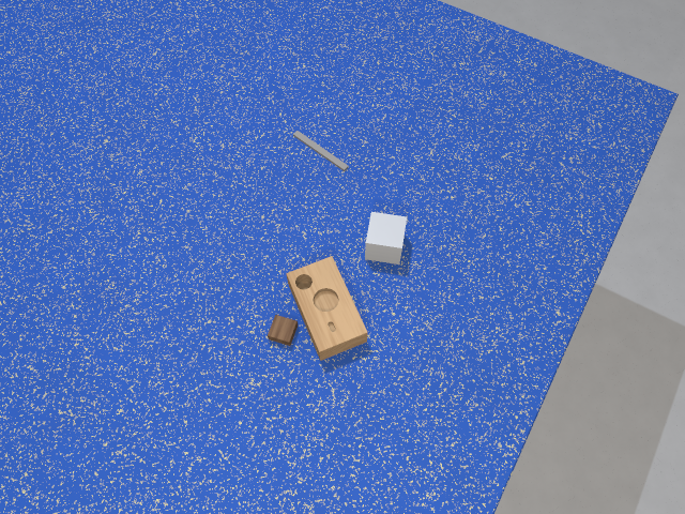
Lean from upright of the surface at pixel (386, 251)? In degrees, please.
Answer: roughly 1 deg
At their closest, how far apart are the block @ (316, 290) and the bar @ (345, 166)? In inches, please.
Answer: roughly 6.4 inches
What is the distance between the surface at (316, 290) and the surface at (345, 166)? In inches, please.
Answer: roughly 8.8 inches
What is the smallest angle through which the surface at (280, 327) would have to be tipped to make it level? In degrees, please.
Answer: roughly 0 deg
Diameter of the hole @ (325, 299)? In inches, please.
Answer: roughly 1.3 inches
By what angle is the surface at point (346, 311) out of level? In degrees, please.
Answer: roughly 0 deg
